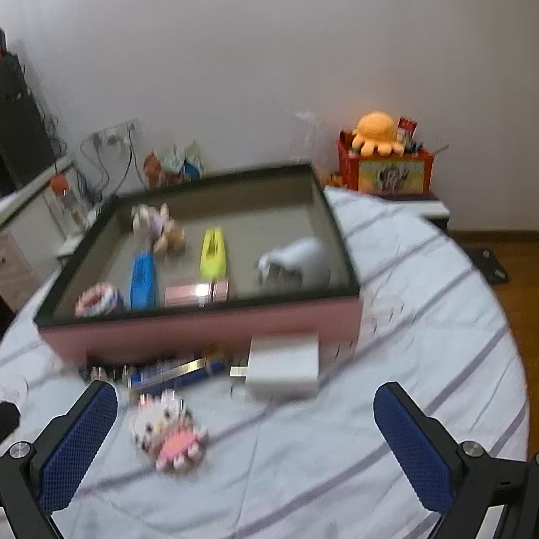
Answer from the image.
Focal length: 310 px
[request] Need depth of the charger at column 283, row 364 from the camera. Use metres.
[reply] Approximately 0.21m.
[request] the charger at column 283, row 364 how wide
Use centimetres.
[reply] Best guess: 4cm.
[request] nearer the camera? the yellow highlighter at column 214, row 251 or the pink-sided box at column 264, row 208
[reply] Pretty sure it's the yellow highlighter.
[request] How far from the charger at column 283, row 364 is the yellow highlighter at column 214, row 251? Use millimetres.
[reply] Roughly 164mm.
